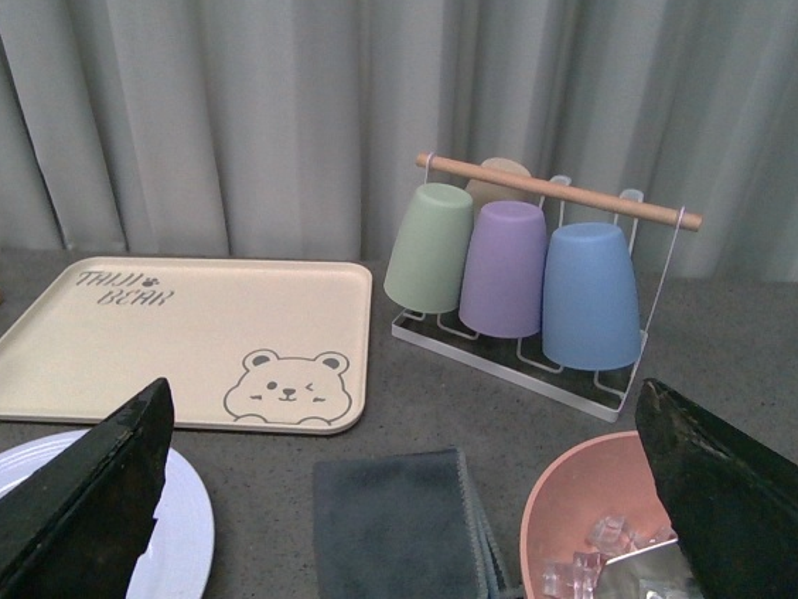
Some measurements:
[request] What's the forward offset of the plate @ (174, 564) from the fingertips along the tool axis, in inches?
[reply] 6 inches
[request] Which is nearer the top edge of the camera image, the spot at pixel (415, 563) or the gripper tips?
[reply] the gripper tips
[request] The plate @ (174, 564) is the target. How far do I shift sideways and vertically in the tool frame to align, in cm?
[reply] 12 centimetres left and 28 centimetres down
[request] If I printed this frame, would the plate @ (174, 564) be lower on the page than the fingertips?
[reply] yes
